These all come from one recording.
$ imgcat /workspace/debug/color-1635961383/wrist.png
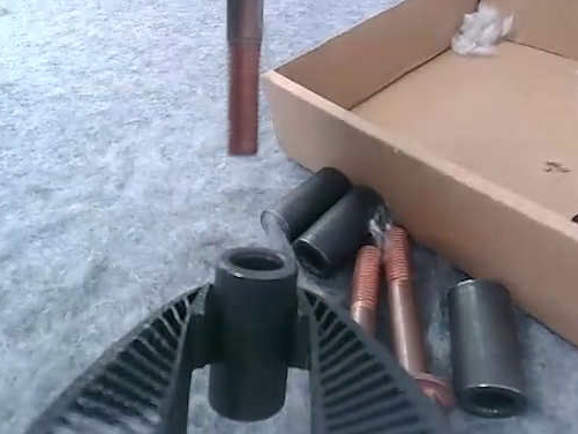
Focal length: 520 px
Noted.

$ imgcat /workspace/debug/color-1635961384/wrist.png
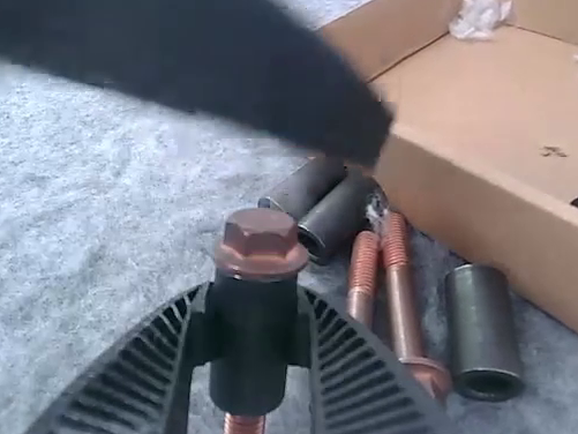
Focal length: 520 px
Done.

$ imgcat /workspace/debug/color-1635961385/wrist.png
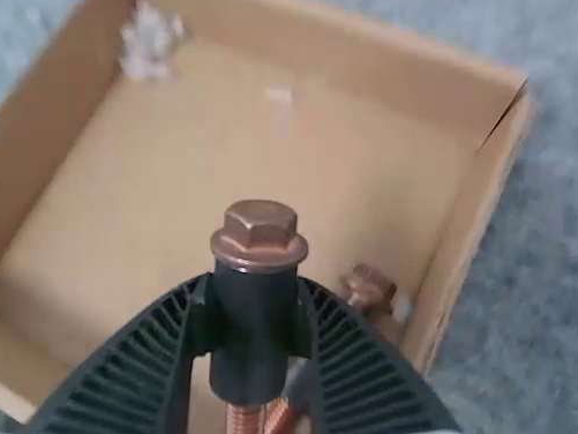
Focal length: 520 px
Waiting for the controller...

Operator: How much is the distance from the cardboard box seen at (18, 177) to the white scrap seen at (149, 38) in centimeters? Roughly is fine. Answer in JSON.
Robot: {"answer_cm": 8}
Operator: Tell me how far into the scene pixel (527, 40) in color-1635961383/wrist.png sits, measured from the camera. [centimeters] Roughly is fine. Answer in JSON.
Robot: {"answer_cm": 27}
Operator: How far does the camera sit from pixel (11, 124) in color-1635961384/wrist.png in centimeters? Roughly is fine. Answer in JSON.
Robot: {"answer_cm": 29}
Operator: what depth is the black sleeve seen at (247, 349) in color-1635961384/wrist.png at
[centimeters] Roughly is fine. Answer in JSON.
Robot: {"answer_cm": 11}
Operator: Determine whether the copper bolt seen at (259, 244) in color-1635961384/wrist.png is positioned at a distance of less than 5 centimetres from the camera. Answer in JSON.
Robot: {"answer": false}
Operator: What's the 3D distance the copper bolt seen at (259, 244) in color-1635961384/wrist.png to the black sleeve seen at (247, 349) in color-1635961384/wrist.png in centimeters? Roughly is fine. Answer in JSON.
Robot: {"answer_cm": 2}
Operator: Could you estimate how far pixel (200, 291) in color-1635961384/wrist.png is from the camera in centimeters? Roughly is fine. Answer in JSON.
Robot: {"answer_cm": 12}
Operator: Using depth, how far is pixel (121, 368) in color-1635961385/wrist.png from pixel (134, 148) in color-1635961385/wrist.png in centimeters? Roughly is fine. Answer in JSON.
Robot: {"answer_cm": 14}
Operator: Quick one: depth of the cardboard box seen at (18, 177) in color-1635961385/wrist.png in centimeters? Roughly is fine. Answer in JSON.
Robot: {"answer_cm": 20}
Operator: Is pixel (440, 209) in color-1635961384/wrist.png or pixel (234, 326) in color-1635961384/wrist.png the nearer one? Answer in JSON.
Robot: {"answer": "pixel (234, 326) in color-1635961384/wrist.png"}
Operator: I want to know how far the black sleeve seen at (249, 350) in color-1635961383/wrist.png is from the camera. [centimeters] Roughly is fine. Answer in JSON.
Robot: {"answer_cm": 11}
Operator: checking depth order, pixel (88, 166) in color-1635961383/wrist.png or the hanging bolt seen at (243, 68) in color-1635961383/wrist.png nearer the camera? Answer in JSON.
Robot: {"answer": "hanging bolt seen at (243, 68) in color-1635961383/wrist.png"}
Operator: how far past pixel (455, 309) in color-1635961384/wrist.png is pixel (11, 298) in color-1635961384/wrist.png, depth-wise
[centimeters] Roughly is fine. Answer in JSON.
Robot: {"answer_cm": 4}
